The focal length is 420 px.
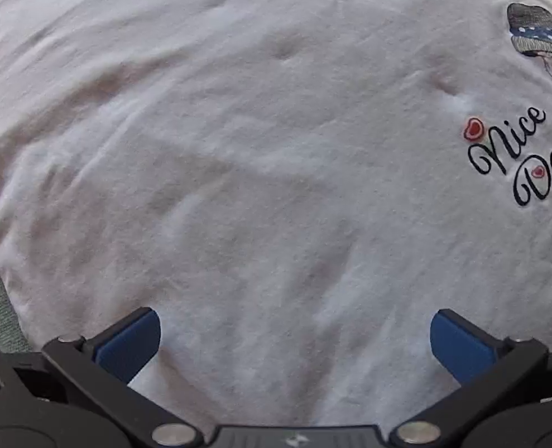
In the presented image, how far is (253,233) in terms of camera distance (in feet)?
0.565

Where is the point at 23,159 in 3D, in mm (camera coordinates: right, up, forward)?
(-128, 32, 182)

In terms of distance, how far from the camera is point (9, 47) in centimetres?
21.4

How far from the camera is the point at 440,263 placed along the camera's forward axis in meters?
0.168

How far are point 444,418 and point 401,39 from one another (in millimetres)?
202

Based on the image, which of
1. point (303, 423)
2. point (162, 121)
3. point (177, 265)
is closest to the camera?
point (303, 423)

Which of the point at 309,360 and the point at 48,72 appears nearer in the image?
the point at 309,360

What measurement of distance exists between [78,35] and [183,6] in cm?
6.6

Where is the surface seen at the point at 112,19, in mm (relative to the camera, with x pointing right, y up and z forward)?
(-99, 121, 214)

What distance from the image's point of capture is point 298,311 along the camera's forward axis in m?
0.162

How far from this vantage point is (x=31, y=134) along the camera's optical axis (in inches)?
7.37

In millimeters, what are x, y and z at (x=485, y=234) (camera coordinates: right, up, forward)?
(95, -5, 173)

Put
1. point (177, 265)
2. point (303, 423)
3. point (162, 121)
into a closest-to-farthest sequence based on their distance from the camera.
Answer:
point (303, 423), point (177, 265), point (162, 121)

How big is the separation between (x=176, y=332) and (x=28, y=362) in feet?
0.260

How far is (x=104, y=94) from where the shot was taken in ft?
0.640

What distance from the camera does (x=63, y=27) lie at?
0.707 feet

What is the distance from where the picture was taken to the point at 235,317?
16.1 cm

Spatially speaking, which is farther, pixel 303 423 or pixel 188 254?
pixel 188 254

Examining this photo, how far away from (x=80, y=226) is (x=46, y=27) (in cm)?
14.8

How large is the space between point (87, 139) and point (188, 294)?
0.092 metres

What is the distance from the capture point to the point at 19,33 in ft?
0.717

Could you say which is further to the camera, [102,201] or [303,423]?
[102,201]

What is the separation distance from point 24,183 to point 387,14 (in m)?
0.215
